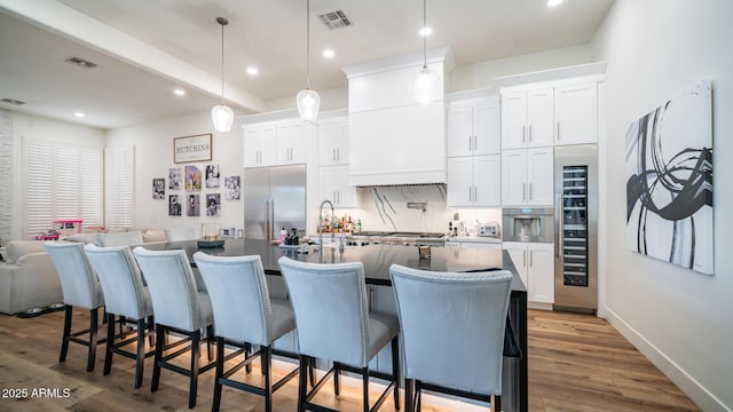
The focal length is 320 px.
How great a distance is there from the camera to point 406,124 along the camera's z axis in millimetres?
4242

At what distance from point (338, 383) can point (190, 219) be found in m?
5.62

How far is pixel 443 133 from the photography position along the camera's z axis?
13.4 ft

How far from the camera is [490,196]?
402 cm

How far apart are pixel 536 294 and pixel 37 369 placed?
15.7ft

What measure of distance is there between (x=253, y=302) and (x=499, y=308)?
125 cm

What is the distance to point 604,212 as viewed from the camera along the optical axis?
137 inches

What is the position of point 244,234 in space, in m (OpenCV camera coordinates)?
(-2.14, 0.49, 5.55)

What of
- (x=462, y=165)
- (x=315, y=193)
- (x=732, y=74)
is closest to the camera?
(x=732, y=74)

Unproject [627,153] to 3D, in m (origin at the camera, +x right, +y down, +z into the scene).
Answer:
(2.40, -0.48, 2.92)

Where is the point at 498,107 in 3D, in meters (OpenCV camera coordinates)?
(1.67, -1.25, 4.00)

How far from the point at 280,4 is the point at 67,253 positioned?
286 centimetres

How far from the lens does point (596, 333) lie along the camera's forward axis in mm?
3100

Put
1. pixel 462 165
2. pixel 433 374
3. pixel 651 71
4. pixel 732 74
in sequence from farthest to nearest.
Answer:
pixel 462 165
pixel 651 71
pixel 732 74
pixel 433 374

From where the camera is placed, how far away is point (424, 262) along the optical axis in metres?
2.07

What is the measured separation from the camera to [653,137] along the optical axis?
8.01ft

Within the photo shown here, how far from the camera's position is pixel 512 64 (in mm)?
4336

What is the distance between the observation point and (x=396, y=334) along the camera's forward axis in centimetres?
184

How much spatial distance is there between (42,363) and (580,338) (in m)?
4.71

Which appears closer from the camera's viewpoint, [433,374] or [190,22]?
[433,374]

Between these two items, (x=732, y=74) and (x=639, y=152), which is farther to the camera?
(x=639, y=152)

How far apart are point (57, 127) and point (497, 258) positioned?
879cm
